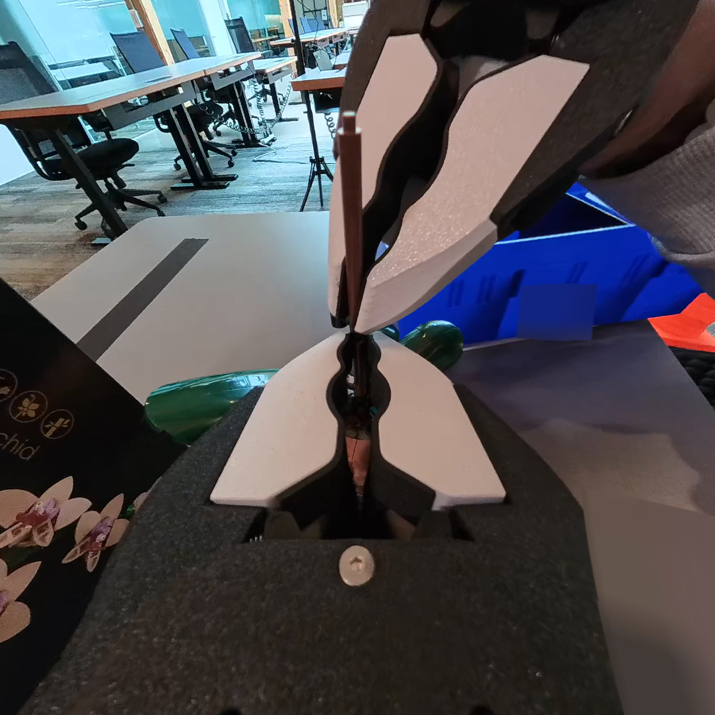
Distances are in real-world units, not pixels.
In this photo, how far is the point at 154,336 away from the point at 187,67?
3349 millimetres

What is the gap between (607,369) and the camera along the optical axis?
25.8 cm

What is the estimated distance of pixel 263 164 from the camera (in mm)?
3087

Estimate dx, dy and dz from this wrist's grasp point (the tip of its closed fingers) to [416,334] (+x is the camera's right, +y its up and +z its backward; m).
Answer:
(0.033, 0.004, -0.022)

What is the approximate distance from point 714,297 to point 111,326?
546 millimetres

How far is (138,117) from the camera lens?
177.1 centimetres

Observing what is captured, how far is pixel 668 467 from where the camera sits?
0.20m

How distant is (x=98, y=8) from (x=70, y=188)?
2.68 metres

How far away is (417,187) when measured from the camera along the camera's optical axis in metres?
0.12

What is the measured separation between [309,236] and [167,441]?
38.2 centimetres

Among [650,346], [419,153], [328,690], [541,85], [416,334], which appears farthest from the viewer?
[650,346]

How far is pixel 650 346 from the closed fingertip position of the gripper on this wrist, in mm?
293

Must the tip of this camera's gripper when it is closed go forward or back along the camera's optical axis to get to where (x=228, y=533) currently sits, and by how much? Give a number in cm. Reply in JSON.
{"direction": "back", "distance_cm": 8.6}

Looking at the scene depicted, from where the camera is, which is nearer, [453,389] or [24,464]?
[453,389]

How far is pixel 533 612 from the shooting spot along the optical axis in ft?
0.14

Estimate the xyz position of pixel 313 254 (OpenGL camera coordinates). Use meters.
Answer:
(-0.064, 0.150, -0.438)

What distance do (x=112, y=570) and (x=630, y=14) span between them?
0.16 meters

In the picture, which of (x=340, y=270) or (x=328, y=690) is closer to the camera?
(x=328, y=690)

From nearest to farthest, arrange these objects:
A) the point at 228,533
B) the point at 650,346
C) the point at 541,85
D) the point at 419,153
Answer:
1. the point at 228,533
2. the point at 541,85
3. the point at 419,153
4. the point at 650,346

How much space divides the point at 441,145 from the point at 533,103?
33mm

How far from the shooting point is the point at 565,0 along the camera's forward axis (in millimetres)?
75

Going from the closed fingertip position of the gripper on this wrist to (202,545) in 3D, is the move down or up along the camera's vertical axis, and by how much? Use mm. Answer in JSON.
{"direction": "down", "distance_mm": 44}

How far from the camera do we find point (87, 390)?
13.7cm

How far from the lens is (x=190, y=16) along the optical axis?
4.07 meters

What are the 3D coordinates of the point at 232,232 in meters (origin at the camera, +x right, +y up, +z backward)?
(-0.214, 0.213, -0.512)

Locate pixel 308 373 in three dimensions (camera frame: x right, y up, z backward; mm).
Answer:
(-16, -5, -101)
